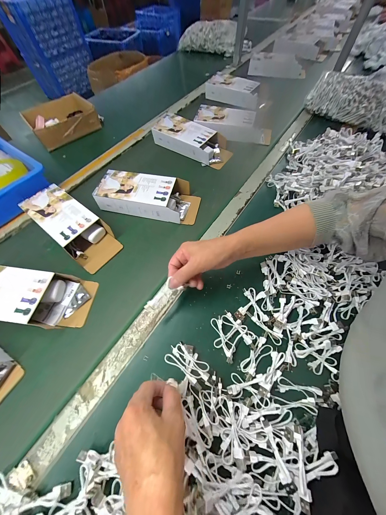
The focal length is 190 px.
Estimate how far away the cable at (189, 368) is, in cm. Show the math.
Opposite edges: (171, 349), (211, 385)
Physical size ≈ 8.9 cm
Size in the image = sqrt((211 - 171)^2 + (385 - 349)^2) = 54 px
Depth = focal length * physical size / size in the image = 190 * 8.9 / 54 = 31.3 cm
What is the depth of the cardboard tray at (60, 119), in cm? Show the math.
Opposite edges: (33, 133), (93, 105)
Physical size ≈ 23.8 cm
Size in the image = sqrt((93 - 33)^2 + (133 - 105)^2) = 66 px
Depth = focal length * physical size / size in the image = 190 * 23.8 / 66 = 68.5 cm
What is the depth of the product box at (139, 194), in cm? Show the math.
Opposite edges: (94, 189), (199, 208)
Physical size ≈ 27.7 cm
Size in the image = sqrt((199 - 94)^2 + (208 - 189)^2) = 107 px
Depth = focal length * physical size / size in the image = 190 * 27.7 / 107 = 49.2 cm
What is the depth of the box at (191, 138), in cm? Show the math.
Opposite edges: (155, 123), (230, 157)
Physical size ≈ 25.9 cm
Size in the image = sqrt((230 - 155)^2 + (157 - 123)^2) = 82 px
Depth = focal length * physical size / size in the image = 190 * 25.9 / 82 = 60.0 cm
